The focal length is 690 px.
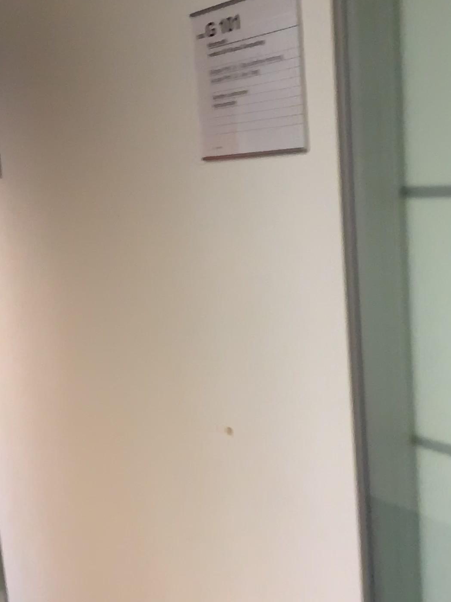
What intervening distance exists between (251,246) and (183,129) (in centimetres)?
23

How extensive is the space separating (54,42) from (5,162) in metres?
0.35

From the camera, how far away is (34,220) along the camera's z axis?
1.50 meters

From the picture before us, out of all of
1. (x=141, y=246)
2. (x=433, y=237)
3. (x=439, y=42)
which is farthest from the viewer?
(x=141, y=246)

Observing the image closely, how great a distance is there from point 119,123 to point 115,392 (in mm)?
516

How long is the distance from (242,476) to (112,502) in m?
0.45

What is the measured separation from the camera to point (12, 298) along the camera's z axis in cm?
165

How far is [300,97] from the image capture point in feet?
2.90

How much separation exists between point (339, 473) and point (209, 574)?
16.3 inches

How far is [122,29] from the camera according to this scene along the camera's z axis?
115cm

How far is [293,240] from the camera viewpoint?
94 cm

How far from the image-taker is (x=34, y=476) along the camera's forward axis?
173 cm

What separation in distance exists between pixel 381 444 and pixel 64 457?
34.5 inches

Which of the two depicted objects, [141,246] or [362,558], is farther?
[141,246]

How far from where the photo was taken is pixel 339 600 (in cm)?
101

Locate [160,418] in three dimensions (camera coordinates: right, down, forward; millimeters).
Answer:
(-115, 210, 1269)

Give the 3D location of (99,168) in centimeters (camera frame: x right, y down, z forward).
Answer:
(-23, -24, 128)

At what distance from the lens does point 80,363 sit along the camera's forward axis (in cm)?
146

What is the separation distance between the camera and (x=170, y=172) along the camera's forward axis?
1.12 m

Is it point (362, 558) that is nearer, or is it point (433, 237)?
point (433, 237)

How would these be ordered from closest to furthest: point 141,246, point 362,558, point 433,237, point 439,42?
point 439,42
point 433,237
point 362,558
point 141,246

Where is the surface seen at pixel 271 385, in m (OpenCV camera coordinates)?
(0.07, 0.13, 1.03)
